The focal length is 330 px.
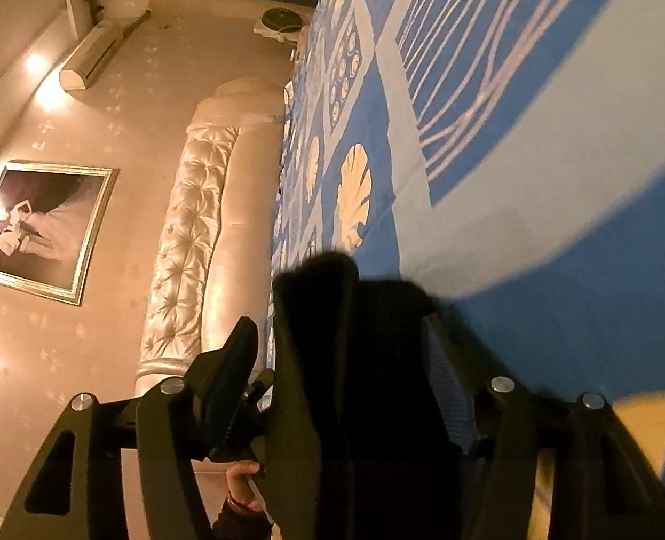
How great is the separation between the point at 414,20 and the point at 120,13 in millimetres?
3903

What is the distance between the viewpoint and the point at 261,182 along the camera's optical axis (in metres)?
1.473

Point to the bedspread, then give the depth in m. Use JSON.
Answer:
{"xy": [552, 106], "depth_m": 0.072}

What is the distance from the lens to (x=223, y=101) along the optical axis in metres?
1.640

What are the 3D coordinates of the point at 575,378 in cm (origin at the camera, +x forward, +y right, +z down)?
(6.4, 6.2, 3.0)

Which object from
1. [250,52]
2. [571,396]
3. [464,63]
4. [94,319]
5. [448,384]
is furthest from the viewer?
[250,52]

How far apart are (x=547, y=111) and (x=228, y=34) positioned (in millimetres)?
3122

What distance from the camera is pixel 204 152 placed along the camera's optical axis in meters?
1.579

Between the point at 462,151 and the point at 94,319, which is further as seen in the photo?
the point at 94,319

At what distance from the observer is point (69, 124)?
1.683 meters

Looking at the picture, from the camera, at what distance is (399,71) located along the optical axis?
19.7cm

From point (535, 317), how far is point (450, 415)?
37 millimetres

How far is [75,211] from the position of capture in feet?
5.014

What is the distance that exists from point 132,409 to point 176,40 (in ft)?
10.521

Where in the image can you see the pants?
(355, 373)

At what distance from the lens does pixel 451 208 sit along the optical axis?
0.132 metres

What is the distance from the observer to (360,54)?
1.024 ft

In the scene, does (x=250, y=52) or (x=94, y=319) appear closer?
(x=94, y=319)

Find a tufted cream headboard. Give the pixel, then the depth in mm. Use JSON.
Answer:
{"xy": [189, 234], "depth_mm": 1429}

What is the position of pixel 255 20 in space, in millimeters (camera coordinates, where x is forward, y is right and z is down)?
(2366, -746, -2311)
